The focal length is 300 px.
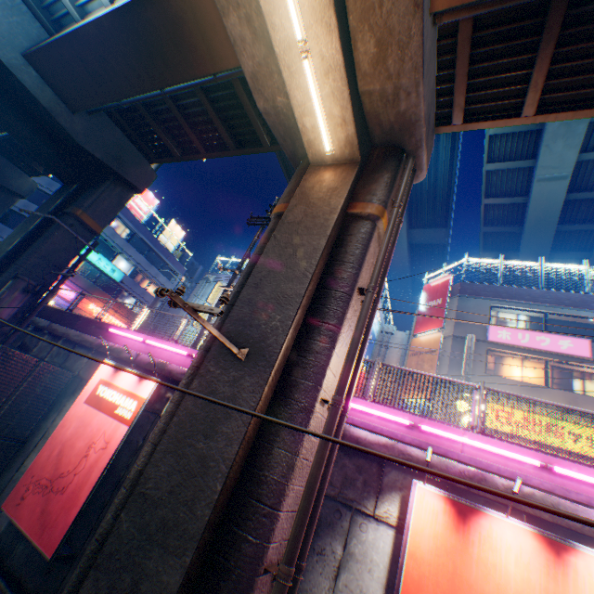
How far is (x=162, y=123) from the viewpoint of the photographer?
44.8 ft

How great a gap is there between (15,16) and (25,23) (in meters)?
0.29

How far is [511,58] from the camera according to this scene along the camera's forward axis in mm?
7543

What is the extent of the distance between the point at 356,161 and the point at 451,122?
3.70 m

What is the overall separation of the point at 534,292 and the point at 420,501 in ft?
59.2

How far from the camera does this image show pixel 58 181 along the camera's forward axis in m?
29.4

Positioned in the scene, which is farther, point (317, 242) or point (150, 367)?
point (150, 367)

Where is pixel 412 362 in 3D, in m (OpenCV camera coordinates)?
(7.67, 4.34, 19.72)

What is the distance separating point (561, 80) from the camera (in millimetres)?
7582

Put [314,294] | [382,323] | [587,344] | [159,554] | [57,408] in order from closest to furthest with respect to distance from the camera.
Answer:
[159,554], [314,294], [57,408], [587,344], [382,323]

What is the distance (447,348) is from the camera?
17.9 meters

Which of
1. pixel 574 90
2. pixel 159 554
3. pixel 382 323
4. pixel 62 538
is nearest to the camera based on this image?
pixel 159 554

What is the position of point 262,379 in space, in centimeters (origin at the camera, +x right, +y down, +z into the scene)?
(-62, 146, 528)

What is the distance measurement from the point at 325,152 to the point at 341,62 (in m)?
2.15

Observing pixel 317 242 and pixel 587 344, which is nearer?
pixel 317 242

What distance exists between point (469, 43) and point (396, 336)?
21.3m

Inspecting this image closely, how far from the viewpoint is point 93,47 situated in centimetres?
973

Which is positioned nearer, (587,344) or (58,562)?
(58,562)

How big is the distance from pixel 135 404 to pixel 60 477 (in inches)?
97.3

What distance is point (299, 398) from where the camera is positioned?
5285mm

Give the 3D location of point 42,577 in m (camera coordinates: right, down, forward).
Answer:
(-6.22, 6.85, 7.25)

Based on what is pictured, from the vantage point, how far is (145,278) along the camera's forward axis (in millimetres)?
37750

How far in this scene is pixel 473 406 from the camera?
706 cm
